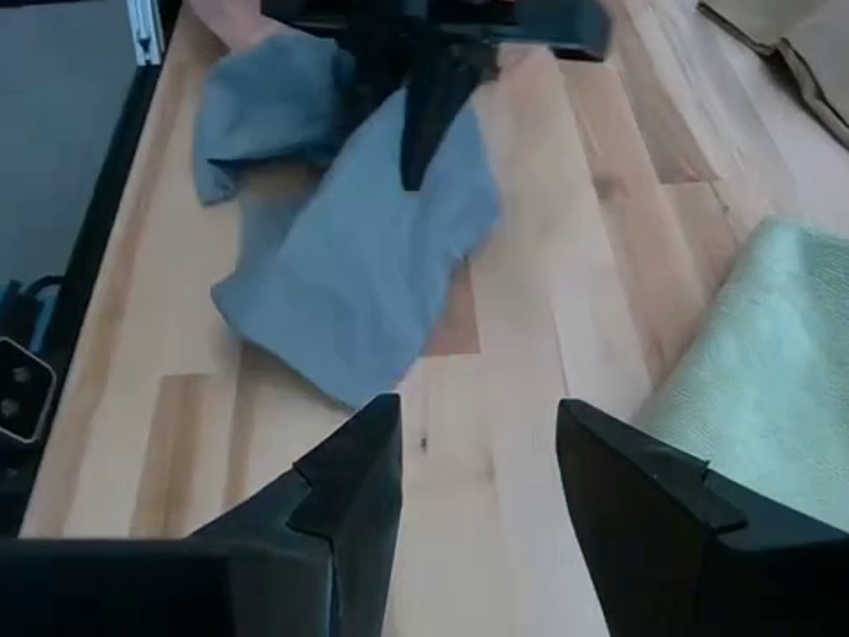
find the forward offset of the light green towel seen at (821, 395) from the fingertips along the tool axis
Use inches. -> 5 in from the fingertips.
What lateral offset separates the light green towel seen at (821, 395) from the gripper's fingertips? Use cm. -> From here, 17 cm to the right.
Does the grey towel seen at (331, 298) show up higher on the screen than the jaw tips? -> Yes.
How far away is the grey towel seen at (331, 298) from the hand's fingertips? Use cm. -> Looks like 19 cm.
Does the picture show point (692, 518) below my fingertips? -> Yes.
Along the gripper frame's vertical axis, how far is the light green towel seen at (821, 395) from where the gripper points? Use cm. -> It's 7 cm down in the gripper's frame.
